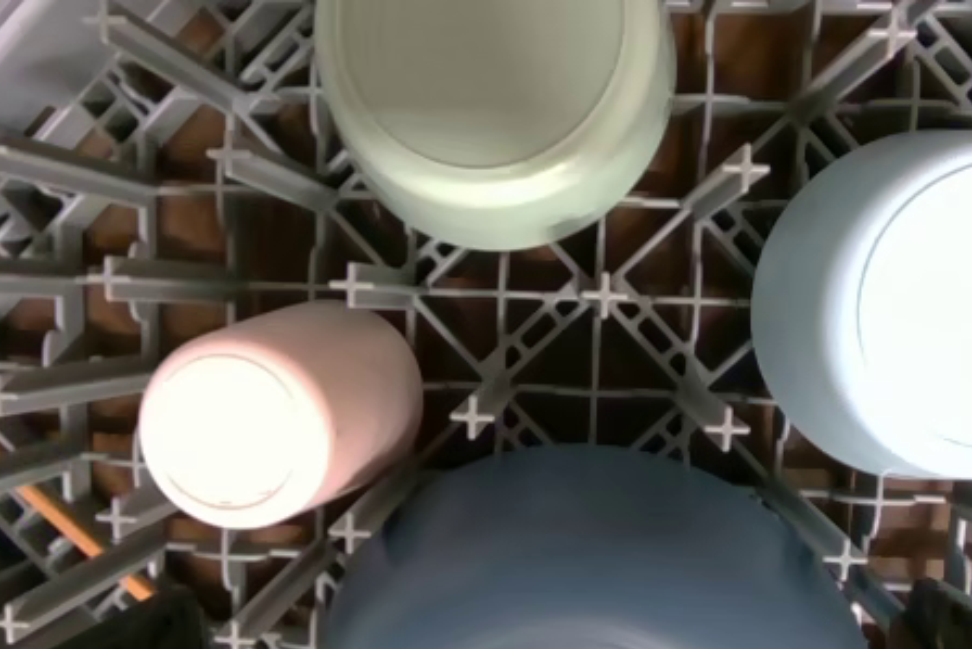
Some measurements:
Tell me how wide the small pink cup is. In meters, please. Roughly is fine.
0.06 m
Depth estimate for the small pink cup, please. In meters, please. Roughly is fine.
0.19 m
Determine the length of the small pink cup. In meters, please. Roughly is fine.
0.10 m
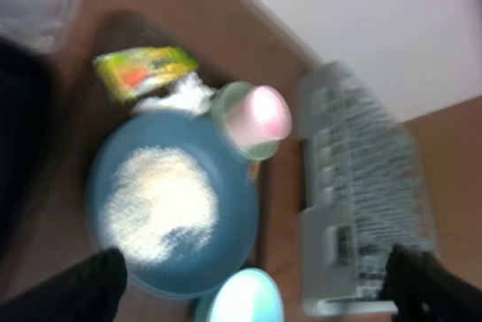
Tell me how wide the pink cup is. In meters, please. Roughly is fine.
0.09 m
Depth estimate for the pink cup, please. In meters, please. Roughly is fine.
0.38 m
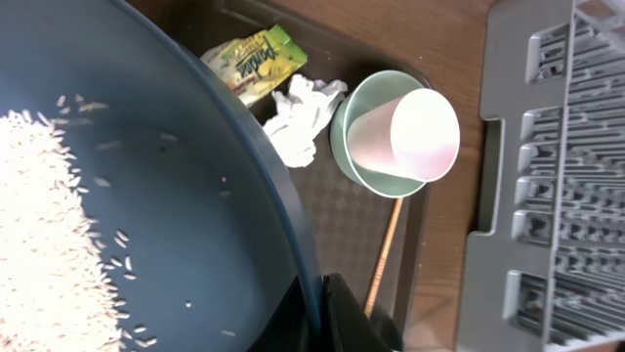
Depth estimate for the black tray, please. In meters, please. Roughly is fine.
0.33 m
